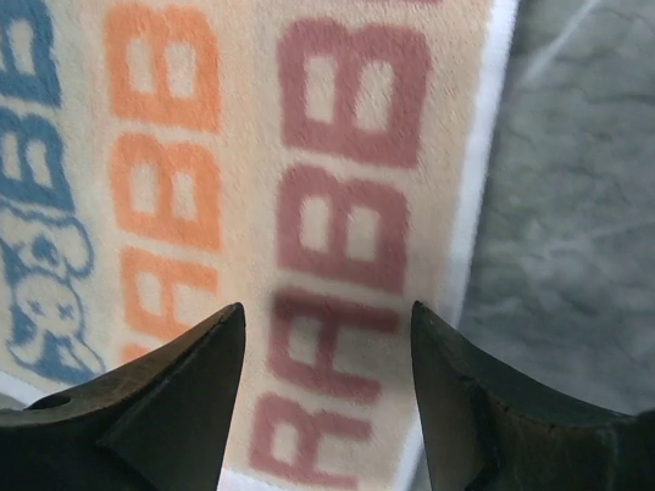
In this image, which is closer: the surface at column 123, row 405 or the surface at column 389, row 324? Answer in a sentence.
The closer one is the surface at column 123, row 405.

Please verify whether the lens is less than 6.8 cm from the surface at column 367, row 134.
no

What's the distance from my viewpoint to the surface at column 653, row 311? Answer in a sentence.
The camera is 12.7 cm from the surface at column 653, row 311.

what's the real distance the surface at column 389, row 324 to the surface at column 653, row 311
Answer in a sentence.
It comes to 7.5 cm.

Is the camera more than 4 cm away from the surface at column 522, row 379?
yes

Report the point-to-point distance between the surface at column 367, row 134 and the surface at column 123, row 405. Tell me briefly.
Somewhere around 9.4 cm.

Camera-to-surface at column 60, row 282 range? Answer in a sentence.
The surface at column 60, row 282 sits about 19.6 cm away.

